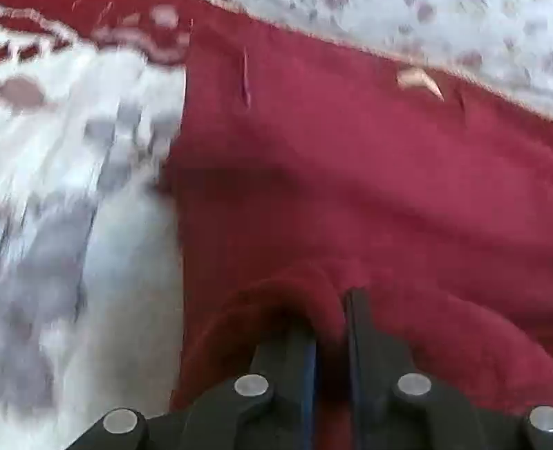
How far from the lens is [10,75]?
26.6cm

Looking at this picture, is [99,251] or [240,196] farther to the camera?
[240,196]

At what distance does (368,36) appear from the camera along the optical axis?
41.7 cm

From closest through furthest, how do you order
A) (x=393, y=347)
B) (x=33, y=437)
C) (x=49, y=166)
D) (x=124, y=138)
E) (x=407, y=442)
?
(x=407, y=442), (x=393, y=347), (x=33, y=437), (x=49, y=166), (x=124, y=138)

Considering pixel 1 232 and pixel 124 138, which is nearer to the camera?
pixel 1 232

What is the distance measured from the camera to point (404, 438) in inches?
2.67

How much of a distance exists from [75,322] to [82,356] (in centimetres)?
1.8

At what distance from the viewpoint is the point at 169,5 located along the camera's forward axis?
1.128 ft

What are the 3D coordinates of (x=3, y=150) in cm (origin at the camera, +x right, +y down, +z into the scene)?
(-18.0, -4.3, 23.3)

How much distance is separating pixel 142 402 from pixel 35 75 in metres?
0.24

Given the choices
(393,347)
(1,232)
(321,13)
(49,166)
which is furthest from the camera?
(321,13)

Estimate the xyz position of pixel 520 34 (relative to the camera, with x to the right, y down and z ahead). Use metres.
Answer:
(0.289, -0.227, 0.410)

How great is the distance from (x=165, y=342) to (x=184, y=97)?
17.1 cm

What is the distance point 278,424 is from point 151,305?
15.4cm

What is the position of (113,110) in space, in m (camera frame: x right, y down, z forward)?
(-0.110, -0.073, 0.260)

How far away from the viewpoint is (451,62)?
43.7 centimetres

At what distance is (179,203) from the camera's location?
0.24m

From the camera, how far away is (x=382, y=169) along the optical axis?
10.73 inches

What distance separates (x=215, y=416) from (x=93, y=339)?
0.489ft

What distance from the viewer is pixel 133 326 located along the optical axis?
0.673 ft

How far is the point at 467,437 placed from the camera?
0.06 m

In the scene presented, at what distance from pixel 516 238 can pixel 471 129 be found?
0.399ft

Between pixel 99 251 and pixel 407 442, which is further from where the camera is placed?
pixel 99 251
